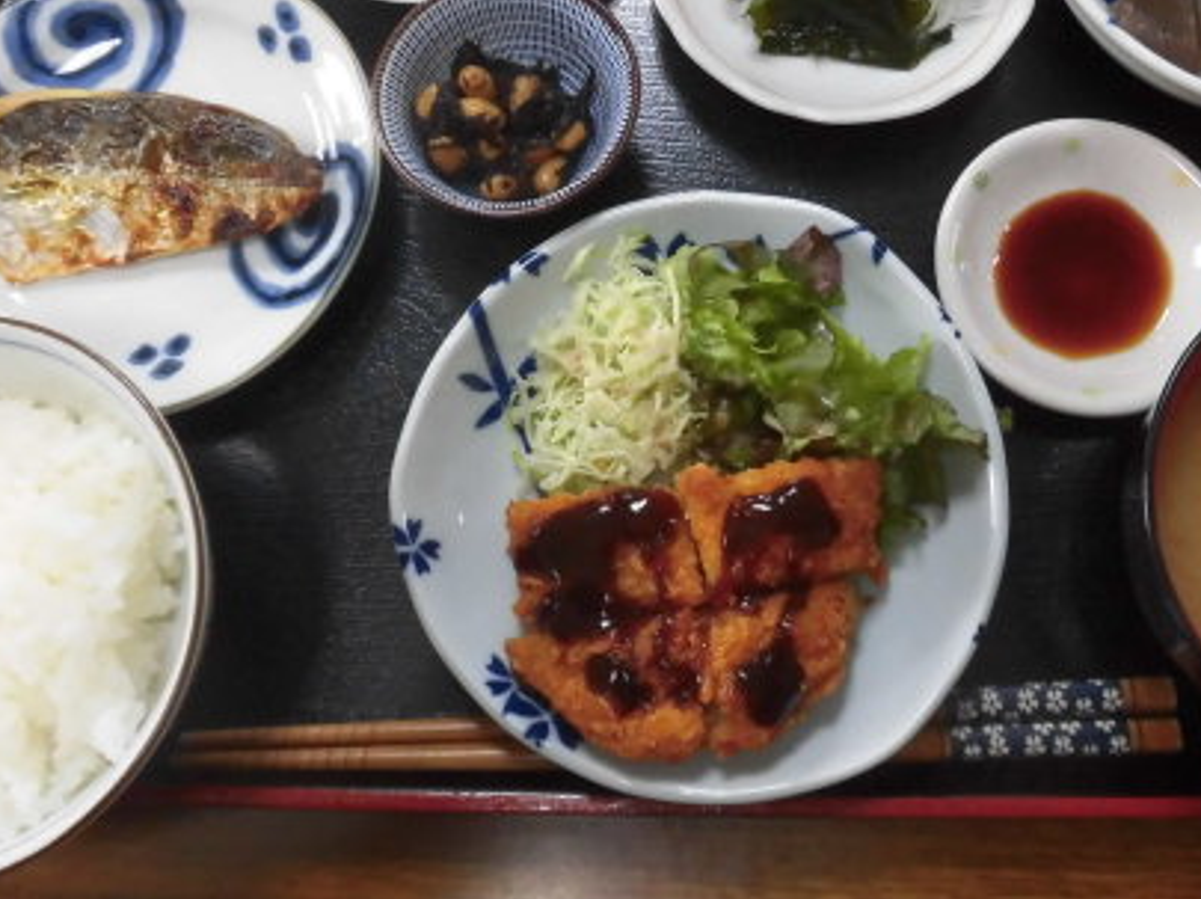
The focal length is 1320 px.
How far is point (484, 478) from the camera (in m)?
0.305
